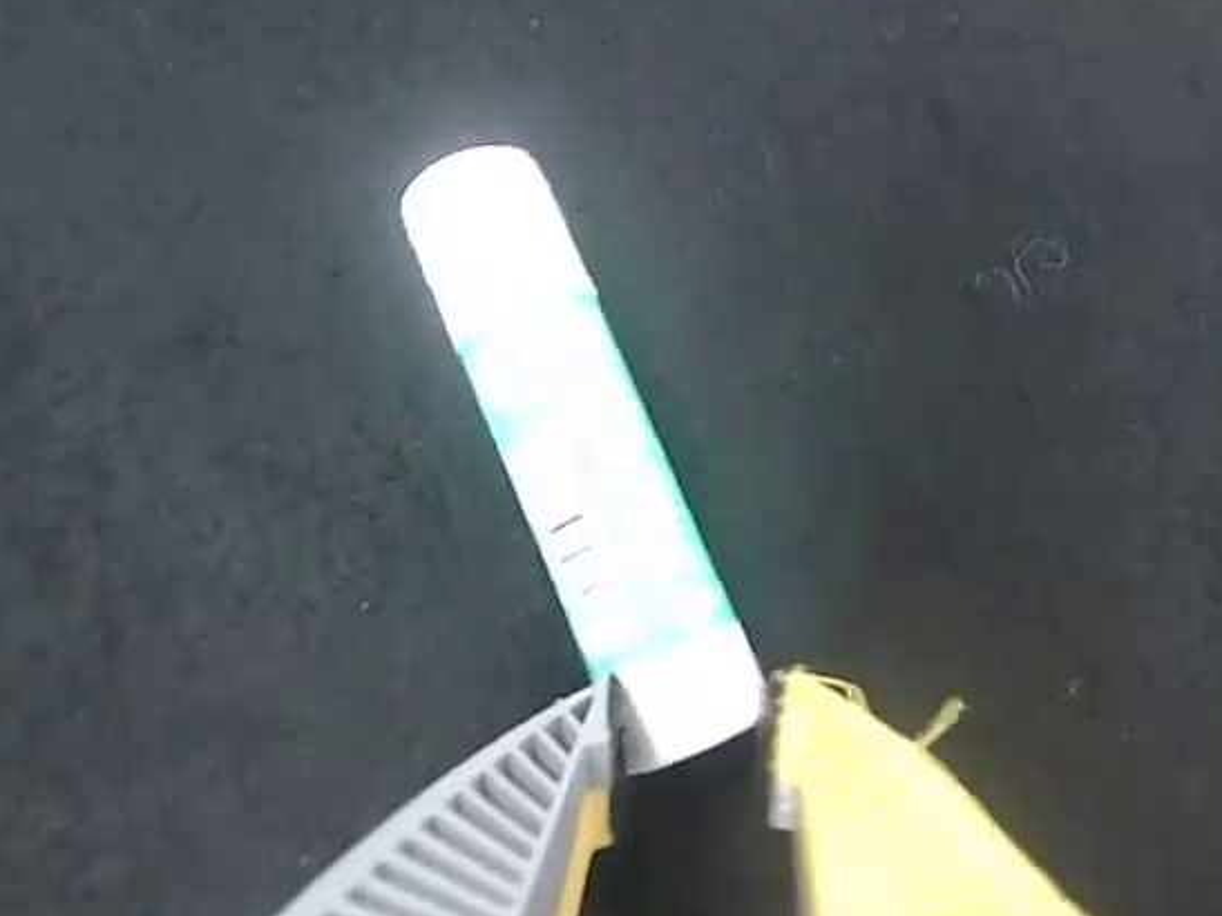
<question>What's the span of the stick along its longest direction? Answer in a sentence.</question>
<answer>The longest visible dimension of the stick is 9 cm.</answer>
